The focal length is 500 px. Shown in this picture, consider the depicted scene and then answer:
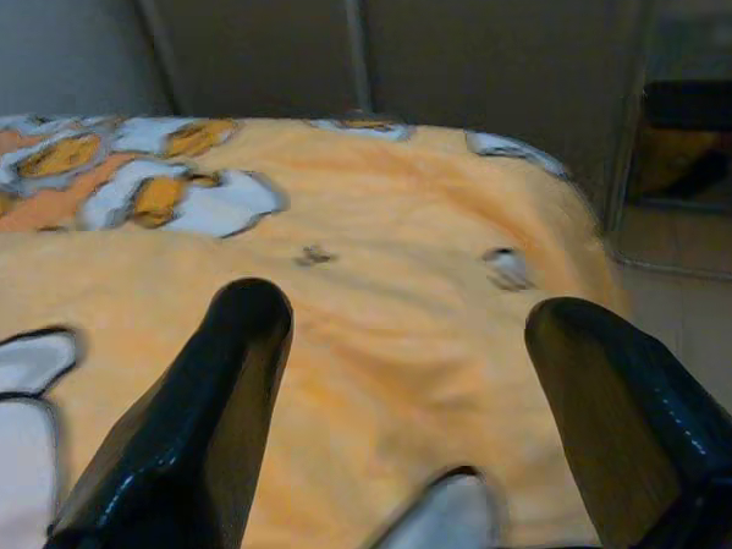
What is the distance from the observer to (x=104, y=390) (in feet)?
0.913

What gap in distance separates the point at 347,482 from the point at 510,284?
177 millimetres

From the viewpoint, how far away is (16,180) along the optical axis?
2.055 ft

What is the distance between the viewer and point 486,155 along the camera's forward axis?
0.519 m

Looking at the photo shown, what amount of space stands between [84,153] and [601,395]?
28.73 inches

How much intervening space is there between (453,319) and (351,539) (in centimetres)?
12.8

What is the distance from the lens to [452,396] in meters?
0.271

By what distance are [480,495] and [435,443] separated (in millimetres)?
34

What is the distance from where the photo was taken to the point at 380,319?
0.963 ft

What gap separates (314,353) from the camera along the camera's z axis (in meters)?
0.284

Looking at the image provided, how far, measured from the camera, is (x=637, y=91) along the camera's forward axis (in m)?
1.047

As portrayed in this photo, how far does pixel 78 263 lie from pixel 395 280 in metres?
0.224

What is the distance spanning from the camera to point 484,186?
46.2 centimetres

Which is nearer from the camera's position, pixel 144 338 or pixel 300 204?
pixel 144 338

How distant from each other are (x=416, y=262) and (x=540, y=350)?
0.243 m

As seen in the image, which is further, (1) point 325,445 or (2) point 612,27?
(2) point 612,27

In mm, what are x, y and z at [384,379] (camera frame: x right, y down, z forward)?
(10, 59, 278)

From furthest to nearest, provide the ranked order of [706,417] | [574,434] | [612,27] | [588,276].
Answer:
[612,27] > [588,276] > [574,434] > [706,417]

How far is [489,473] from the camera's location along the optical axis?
0.850 feet

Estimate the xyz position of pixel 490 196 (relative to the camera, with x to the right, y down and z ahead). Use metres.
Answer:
(0.114, -0.071, 0.453)

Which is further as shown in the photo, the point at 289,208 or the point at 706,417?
the point at 289,208

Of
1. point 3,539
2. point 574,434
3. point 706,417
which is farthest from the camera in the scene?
point 3,539

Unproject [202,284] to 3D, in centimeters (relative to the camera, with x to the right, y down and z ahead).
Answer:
(-10.5, 0.7, 32.3)
